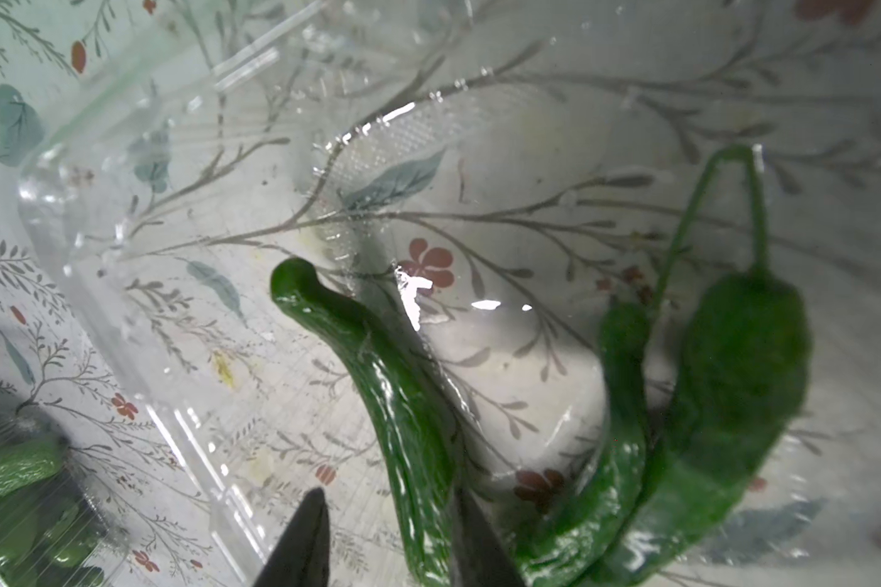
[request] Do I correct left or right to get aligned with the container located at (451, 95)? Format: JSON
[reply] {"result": "right"}
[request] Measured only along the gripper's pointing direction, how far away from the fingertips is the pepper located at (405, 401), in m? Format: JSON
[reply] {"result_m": 0.024}
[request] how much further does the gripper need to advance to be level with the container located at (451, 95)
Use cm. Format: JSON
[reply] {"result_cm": 3.9}
